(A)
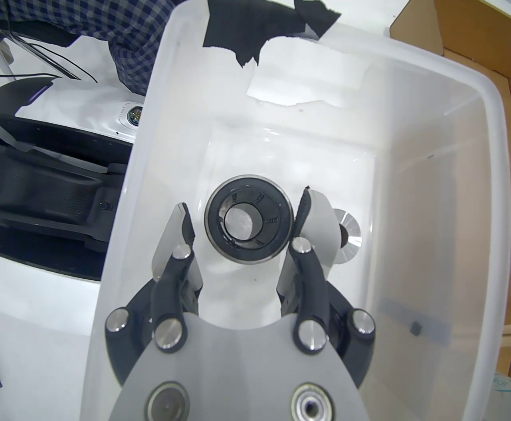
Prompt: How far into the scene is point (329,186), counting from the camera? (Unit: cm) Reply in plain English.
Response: Seen from the camera, point (329,186) lies at a depth of 18.3 centimetres.

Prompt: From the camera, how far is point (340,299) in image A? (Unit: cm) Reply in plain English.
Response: The distance from the camera to point (340,299) in image A comes out to 7.5 centimetres.

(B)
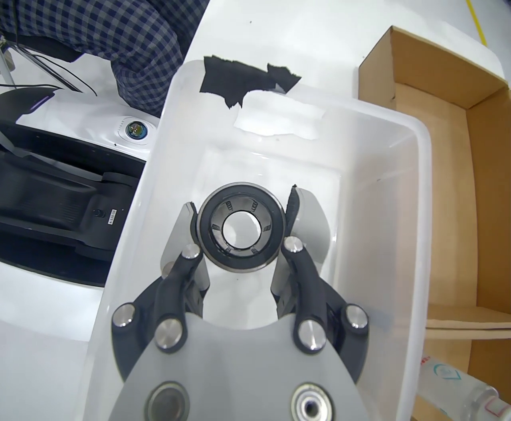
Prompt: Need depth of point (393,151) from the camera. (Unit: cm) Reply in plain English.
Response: The range from the camera to point (393,151) is 15.9 centimetres.

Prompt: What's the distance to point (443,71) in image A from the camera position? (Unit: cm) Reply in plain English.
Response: Relative to the camera, point (443,71) in image A sits at a depth of 9.7 centimetres.

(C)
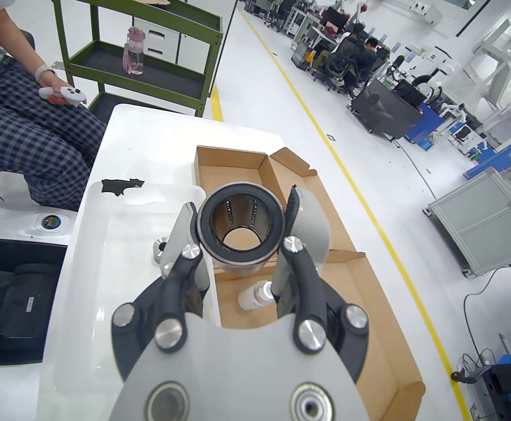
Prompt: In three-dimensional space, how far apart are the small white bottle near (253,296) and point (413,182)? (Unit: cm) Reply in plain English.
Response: Measured point to point, the small white bottle near (253,296) and point (413,182) are 331.0 centimetres apart.

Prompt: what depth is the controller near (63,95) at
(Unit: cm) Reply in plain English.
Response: Judging by eye, the controller near (63,95) is 53.3 centimetres from the camera.

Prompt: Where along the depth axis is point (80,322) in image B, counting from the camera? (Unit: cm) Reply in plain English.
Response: Point (80,322) in image B has a depth from the camera of 38.7 centimetres.

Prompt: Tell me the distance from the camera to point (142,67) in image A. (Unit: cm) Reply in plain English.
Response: Point (142,67) in image A is at a depth of 38.7 centimetres.

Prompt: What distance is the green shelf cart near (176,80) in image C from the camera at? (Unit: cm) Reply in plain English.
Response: The green shelf cart near (176,80) in image C is at a depth of 109.5 centimetres.

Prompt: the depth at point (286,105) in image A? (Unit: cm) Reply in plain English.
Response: The z-distance from the camera to point (286,105) in image A is 15.2 centimetres.

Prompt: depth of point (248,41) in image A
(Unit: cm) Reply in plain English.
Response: From the lens, point (248,41) in image A is about 10.4 centimetres away.

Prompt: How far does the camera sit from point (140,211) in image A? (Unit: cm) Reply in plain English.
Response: From the lens, point (140,211) in image A is about 9.4 centimetres away.

